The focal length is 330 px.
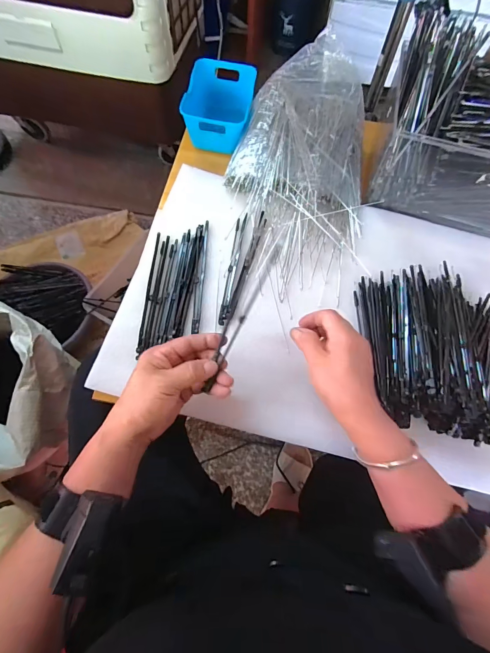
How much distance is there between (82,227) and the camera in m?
1.050

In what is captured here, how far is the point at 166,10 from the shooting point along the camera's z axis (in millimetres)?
790

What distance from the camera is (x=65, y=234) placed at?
3.421 feet

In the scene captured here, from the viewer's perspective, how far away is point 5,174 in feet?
3.870

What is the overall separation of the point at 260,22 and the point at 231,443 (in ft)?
5.280

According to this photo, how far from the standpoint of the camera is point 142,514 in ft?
1.326

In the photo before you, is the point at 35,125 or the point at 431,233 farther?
the point at 35,125

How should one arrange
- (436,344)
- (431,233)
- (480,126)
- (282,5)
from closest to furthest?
(436,344)
(480,126)
(431,233)
(282,5)

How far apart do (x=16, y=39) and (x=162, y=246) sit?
87.5 cm

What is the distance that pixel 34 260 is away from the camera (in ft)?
3.343

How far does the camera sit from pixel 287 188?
47.7cm

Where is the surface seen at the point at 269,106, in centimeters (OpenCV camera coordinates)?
(3.8, -34.0, 50.6)

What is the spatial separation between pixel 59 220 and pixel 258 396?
1.055m

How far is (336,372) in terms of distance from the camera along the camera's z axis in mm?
316

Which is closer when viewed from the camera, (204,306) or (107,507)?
(107,507)

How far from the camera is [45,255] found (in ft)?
3.364

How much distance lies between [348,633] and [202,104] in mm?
751

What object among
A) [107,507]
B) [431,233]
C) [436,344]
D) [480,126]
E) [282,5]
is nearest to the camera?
[107,507]

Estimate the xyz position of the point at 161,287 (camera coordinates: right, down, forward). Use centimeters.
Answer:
(-11.3, -5.3, 44.0)

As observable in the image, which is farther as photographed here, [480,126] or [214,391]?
[480,126]

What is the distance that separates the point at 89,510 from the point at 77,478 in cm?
5.3

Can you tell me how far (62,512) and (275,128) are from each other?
21.59 inches

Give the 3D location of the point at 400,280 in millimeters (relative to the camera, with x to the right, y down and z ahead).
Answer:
(215, -63, 450)
